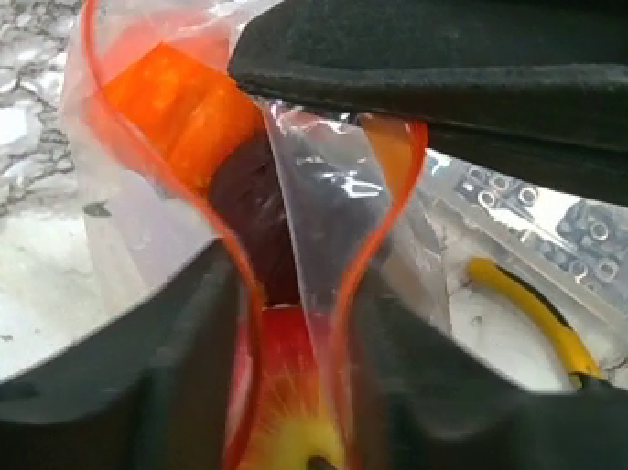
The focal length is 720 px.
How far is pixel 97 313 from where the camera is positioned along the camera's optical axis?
1.184 ft

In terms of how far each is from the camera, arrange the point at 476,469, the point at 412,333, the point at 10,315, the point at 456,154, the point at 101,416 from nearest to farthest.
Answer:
the point at 476,469, the point at 101,416, the point at 412,333, the point at 456,154, the point at 10,315

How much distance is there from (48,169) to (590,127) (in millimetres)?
328

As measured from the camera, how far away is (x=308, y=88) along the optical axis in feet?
0.44

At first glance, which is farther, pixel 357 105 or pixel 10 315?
pixel 10 315

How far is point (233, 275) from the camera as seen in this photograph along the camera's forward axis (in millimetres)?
130

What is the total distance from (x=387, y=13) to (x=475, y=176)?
0.26m

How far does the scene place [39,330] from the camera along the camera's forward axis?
358mm

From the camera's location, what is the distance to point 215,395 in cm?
11.2

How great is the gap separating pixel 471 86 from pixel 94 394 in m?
0.07

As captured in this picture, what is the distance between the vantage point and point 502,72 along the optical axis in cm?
11.1

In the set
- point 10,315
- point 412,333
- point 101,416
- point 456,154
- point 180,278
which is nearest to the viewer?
point 101,416

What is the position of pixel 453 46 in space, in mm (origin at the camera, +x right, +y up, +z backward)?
(24, 33, -123)

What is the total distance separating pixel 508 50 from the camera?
120mm

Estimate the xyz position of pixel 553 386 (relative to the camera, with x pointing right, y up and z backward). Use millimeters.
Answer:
(118, -74, -358)

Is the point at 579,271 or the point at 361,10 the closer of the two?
the point at 361,10

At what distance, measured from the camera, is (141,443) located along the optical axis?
0.07 metres

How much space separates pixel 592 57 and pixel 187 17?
89 millimetres

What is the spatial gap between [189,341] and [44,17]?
1.218ft

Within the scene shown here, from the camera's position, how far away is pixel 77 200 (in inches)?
14.83

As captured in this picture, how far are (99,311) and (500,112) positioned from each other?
286 mm

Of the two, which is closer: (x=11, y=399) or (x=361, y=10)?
(x=11, y=399)

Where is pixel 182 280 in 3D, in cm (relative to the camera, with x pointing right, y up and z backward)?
(-2.2, -0.7, -12.0)
